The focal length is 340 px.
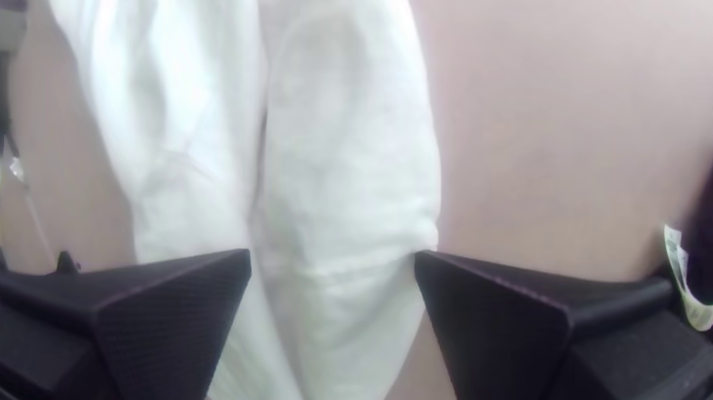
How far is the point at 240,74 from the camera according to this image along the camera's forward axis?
0.115 meters

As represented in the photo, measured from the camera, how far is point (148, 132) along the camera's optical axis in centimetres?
12.5

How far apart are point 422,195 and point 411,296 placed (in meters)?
0.039

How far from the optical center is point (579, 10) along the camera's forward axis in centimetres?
9.4

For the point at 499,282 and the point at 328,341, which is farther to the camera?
the point at 328,341

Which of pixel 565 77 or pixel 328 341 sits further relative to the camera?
pixel 328 341

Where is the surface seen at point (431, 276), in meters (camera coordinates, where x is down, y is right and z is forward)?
(0.024, 0.024, 0.103)

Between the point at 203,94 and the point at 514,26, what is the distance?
12.3 centimetres

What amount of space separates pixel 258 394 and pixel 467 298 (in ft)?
0.406

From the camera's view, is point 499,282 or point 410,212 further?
point 410,212

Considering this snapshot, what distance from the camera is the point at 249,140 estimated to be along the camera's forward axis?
0.390ft

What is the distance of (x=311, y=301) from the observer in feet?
0.392

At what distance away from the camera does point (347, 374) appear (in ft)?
0.427

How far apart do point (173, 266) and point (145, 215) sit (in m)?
0.068

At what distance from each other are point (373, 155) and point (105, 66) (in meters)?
0.147

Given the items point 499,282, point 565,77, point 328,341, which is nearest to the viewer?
point 499,282

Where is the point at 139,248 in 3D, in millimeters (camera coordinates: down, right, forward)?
(23, -93, 124)

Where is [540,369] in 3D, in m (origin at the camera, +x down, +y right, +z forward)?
(0.033, 0.035, 0.051)

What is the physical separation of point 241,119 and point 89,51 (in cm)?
11.9

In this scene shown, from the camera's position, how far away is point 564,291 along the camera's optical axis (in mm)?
52

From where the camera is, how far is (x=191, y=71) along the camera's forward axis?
11.8cm

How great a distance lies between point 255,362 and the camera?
0.449 ft

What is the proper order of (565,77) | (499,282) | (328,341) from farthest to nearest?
(328,341) → (565,77) → (499,282)
